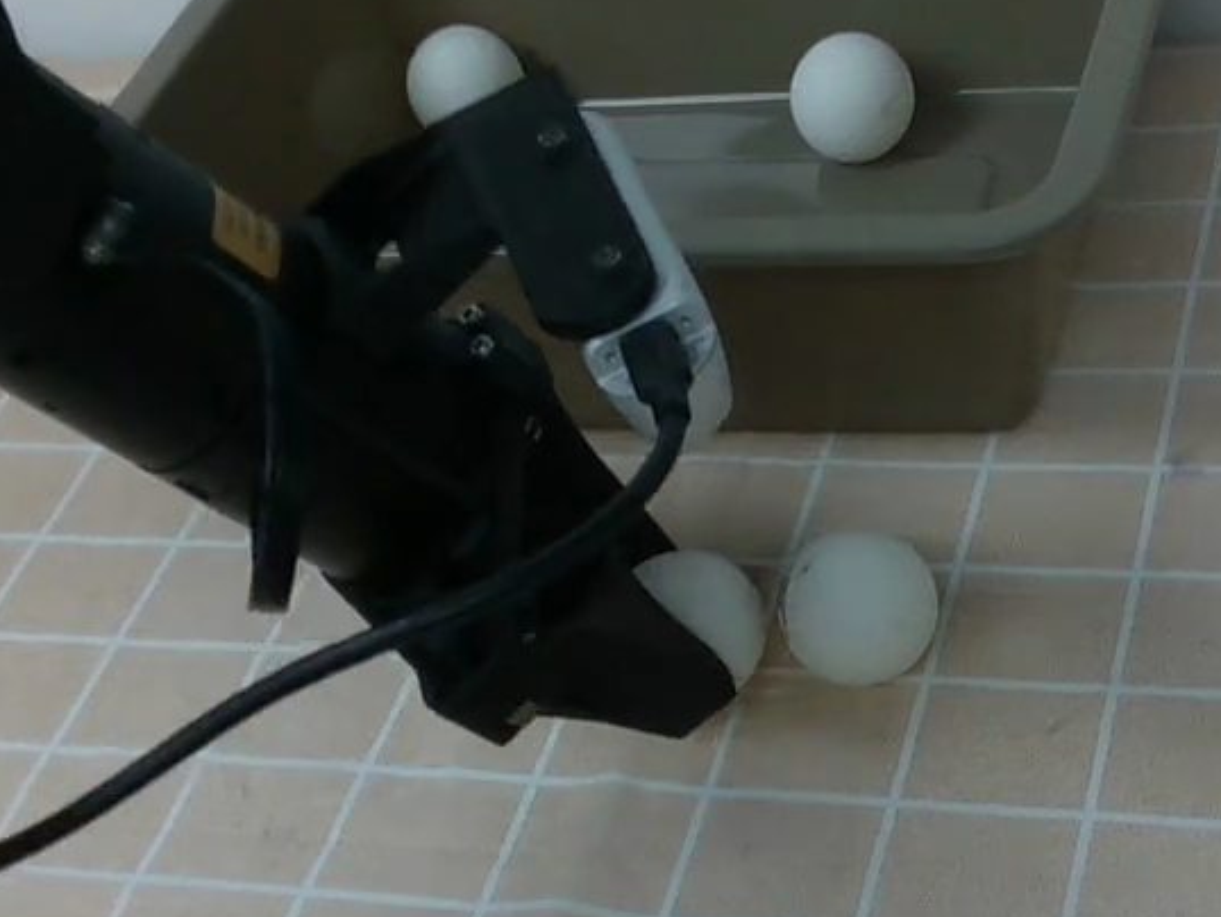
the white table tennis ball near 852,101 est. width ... 40 millimetres
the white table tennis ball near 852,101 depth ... 654 millimetres
